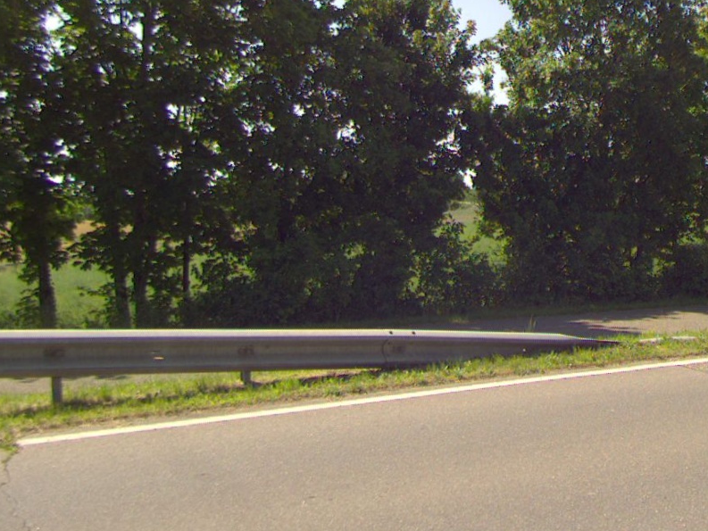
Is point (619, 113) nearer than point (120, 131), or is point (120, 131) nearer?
point (120, 131)

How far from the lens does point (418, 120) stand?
14859 millimetres

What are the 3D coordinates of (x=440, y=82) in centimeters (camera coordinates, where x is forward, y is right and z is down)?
(1460, 146, -297)

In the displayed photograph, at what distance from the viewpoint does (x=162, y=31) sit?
13.1m

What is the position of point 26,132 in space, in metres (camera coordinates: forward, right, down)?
(12.84, -4.47, -1.79)

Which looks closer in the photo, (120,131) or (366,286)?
(120,131)

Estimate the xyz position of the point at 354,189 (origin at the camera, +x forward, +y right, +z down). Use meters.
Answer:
(14.76, 0.03, -1.22)

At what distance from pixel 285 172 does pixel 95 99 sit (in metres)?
2.88

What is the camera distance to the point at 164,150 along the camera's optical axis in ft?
46.4

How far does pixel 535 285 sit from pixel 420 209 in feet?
8.43

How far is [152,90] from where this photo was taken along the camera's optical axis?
41.1 feet

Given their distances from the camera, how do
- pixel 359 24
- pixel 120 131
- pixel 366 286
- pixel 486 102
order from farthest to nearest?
pixel 486 102 → pixel 359 24 → pixel 366 286 → pixel 120 131

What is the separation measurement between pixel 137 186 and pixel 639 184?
8899 millimetres

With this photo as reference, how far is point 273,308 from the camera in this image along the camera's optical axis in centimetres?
1313

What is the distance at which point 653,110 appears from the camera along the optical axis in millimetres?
15882

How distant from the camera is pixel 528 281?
15.3m

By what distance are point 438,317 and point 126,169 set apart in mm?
4977

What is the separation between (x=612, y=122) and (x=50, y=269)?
9577 mm

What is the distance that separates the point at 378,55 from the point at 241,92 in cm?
239

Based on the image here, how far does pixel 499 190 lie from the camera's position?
16503 mm

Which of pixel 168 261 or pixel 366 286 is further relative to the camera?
pixel 168 261

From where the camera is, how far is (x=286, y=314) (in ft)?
43.7

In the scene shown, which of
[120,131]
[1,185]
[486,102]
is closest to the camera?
[1,185]
